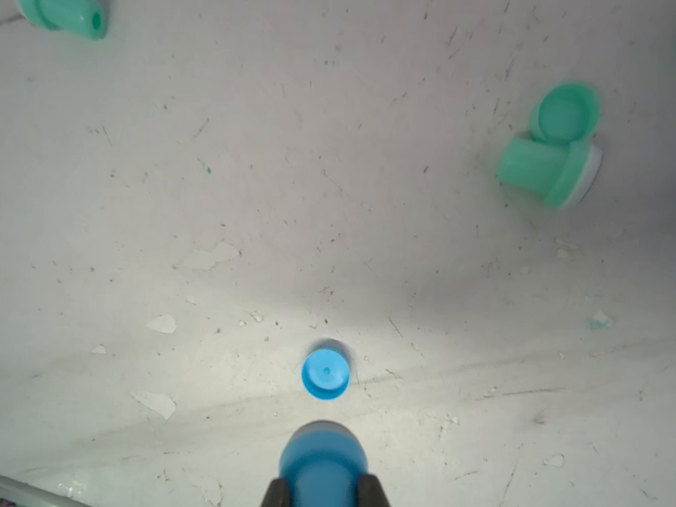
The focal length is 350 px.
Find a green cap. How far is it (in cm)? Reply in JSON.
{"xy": [564, 119], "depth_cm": 15.8}
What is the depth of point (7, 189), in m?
0.205
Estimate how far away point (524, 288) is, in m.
0.173
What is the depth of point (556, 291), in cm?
17.1
